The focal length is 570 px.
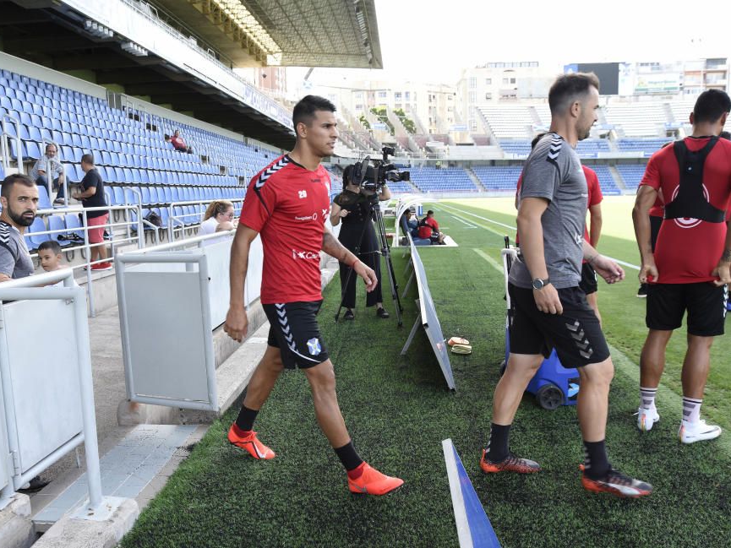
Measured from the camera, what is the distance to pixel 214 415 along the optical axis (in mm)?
3405

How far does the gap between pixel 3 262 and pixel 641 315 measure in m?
5.89

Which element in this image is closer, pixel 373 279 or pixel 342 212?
pixel 373 279

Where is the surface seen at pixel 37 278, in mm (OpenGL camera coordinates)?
(-1302, -17, -2255)

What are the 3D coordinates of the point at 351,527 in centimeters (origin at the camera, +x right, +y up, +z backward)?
(-6, -105, -237)

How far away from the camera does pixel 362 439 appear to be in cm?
321

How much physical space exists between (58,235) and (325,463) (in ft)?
22.5

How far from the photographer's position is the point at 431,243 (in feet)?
44.7

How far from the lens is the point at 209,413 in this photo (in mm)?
3401

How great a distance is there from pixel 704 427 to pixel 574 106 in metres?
1.91

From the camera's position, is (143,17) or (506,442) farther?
(143,17)

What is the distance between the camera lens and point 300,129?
2.68m

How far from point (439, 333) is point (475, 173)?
64136 millimetres

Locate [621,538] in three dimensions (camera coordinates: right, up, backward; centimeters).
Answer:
(102, -105, -228)

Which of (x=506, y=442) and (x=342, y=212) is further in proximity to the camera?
(x=342, y=212)

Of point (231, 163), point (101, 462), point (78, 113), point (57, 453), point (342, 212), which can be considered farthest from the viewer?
point (231, 163)

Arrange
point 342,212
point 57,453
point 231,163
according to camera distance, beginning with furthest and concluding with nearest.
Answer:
point 231,163
point 342,212
point 57,453

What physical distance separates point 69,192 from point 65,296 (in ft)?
27.7

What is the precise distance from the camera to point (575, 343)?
2551 mm

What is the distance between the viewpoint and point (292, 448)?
3105 mm

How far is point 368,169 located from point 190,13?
24010mm

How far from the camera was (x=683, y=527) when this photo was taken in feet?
7.68

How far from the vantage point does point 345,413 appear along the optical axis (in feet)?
11.8
